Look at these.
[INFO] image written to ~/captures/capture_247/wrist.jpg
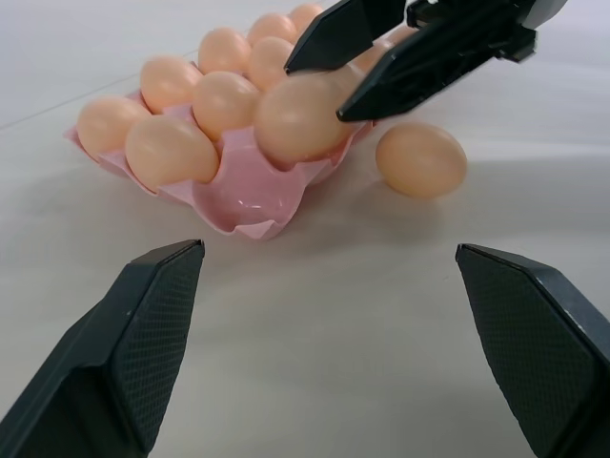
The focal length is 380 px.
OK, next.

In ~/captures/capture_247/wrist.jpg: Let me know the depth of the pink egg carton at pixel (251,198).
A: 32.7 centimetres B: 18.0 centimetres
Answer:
B
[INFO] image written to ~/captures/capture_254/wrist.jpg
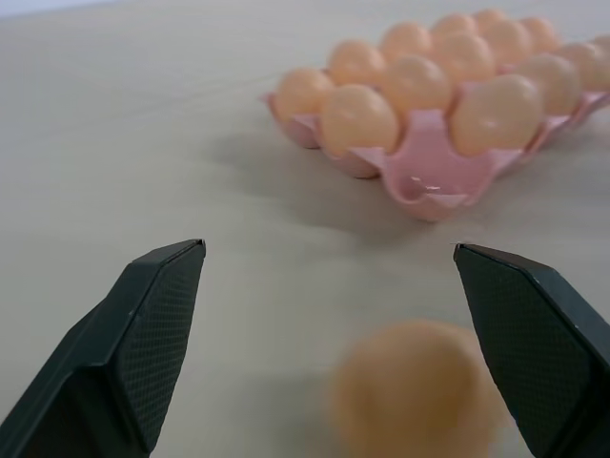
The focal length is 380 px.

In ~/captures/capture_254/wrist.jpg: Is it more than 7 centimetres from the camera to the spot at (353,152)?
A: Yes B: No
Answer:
A
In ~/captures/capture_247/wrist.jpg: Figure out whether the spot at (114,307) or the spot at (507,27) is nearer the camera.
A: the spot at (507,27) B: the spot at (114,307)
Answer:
B
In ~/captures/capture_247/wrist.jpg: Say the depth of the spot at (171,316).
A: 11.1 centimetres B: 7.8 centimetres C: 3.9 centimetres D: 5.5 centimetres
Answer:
B
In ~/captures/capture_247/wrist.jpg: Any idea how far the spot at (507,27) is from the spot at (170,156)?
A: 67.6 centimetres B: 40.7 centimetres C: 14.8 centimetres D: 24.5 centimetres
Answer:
C
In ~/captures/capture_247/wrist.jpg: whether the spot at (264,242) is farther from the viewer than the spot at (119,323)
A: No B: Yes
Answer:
B
